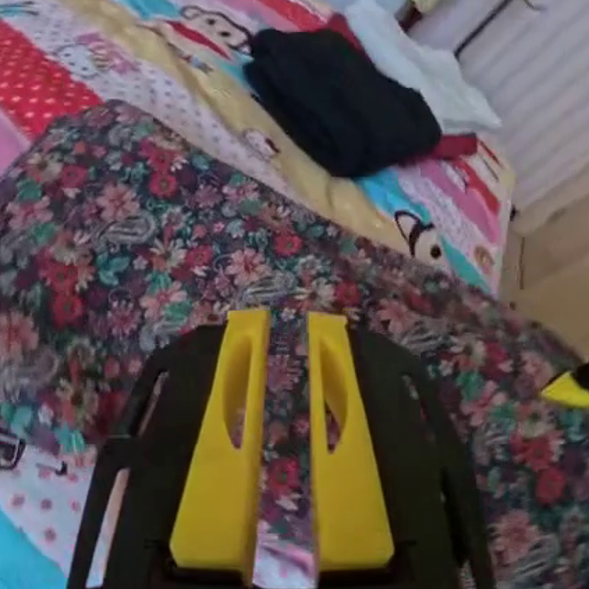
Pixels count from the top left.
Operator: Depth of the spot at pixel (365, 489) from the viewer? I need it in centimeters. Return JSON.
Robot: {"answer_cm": 7.0}
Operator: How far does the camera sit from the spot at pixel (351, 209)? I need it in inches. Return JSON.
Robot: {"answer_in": 20.0}
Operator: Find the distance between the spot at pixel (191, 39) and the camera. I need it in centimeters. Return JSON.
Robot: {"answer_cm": 52.9}
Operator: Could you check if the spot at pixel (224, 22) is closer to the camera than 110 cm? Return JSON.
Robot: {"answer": true}
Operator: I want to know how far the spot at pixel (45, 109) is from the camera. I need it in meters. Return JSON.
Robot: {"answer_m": 0.346}
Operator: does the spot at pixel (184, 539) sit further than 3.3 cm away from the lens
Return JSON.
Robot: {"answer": true}
